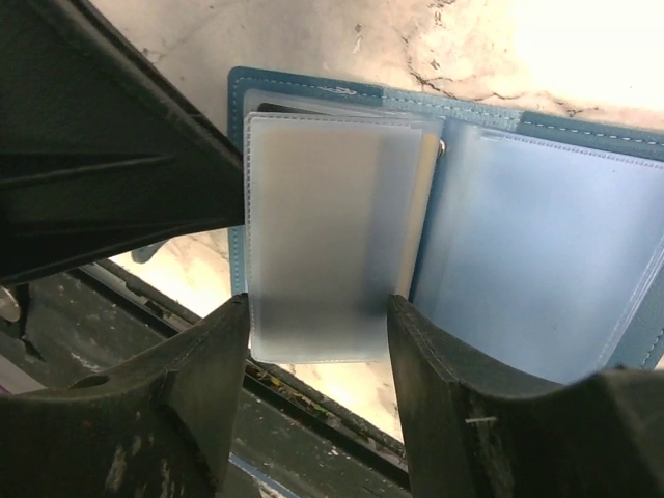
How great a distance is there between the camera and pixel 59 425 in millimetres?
46

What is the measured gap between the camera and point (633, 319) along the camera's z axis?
116 mm

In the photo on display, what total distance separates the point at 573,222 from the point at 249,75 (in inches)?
4.60

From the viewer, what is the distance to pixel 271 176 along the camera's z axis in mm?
118

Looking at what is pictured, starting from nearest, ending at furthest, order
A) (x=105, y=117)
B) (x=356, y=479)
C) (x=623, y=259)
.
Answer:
1. (x=105, y=117)
2. (x=623, y=259)
3. (x=356, y=479)

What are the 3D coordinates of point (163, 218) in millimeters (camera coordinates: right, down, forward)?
(-48, -9, 113)

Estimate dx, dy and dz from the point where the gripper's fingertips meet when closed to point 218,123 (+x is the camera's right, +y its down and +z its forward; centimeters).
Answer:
(-4.0, -7.0, 1.1)

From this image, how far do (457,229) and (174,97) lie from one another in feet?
0.310

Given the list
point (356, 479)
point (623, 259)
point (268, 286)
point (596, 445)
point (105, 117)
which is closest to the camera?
point (596, 445)

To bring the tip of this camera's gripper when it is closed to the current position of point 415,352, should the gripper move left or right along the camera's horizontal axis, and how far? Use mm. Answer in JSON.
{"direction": "right", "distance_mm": 24}

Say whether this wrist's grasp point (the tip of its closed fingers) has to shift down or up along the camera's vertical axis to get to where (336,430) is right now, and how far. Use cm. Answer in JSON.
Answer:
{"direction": "down", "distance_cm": 7.6}

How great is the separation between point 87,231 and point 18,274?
0.060 feet

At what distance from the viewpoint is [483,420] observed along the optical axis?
0.161 feet

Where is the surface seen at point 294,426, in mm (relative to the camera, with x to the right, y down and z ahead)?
(-23, 97, 223)

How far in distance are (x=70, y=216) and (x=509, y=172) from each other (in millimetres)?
118

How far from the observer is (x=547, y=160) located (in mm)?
111

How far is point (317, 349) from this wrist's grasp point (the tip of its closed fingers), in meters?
0.016

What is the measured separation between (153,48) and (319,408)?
186mm

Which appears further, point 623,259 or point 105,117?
point 623,259

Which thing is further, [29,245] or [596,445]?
[29,245]

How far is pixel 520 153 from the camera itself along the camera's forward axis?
113mm

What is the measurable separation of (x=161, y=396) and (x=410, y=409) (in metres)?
0.054

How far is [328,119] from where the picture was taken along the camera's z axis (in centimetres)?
11.4

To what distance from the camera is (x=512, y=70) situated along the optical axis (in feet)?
0.382

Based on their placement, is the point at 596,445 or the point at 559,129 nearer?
the point at 596,445

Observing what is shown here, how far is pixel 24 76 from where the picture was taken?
0.259ft

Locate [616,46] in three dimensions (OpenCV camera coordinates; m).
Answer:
(0.074, -0.054, 0.106)
